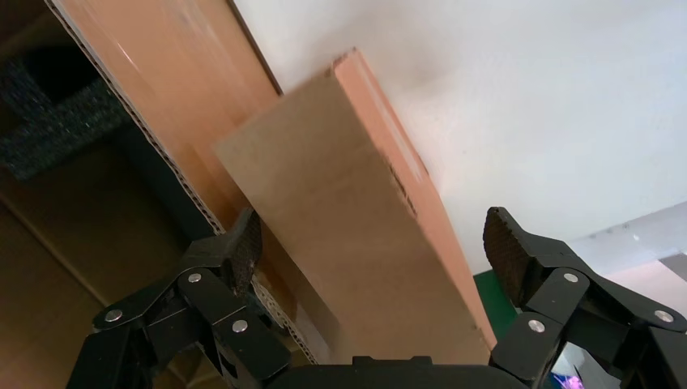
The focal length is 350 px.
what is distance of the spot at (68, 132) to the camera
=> about 309 millimetres
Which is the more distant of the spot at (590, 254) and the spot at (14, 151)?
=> the spot at (590, 254)
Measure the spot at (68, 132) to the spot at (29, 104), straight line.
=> about 41 millimetres
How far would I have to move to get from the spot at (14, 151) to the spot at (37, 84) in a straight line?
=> about 67 millimetres
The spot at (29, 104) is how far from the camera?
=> about 308 millimetres
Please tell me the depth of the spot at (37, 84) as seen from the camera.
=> about 302 millimetres
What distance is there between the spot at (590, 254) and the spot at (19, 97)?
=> about 1099 millimetres
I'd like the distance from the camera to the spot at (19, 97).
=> about 305 millimetres
